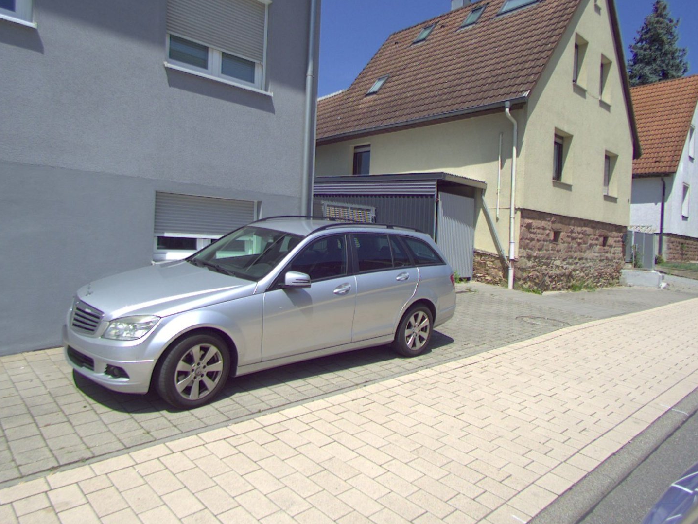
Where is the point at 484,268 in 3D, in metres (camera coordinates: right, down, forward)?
(3.50, 0.15, 13.05)

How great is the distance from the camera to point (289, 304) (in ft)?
14.1

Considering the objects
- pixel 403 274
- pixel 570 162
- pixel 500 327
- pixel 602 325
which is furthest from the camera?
pixel 570 162

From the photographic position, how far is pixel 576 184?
47.3 feet

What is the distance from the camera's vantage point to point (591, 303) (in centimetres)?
1084

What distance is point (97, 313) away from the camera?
145 inches

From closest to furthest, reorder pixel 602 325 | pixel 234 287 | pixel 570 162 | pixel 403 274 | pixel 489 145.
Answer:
pixel 234 287 < pixel 403 274 < pixel 602 325 < pixel 489 145 < pixel 570 162

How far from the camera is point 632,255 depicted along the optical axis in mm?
18695

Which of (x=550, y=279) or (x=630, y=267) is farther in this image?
(x=630, y=267)

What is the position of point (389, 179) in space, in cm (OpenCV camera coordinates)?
(103, -206, 1269)

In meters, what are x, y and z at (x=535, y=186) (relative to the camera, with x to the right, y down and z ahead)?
(4.63, -1.84, 12.59)

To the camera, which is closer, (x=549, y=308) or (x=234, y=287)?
(x=234, y=287)

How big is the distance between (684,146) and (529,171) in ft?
47.9

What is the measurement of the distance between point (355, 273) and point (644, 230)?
18.6 metres

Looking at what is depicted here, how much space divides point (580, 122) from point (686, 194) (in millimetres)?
12348

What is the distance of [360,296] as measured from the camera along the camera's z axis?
16.0 ft

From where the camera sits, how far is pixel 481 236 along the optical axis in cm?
1308

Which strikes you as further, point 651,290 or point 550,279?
point 651,290

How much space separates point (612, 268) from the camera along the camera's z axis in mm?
16895

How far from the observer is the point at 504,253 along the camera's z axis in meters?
12.6

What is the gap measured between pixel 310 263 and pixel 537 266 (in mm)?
8401

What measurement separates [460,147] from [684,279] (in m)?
11.0

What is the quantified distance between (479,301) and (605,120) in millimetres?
9742
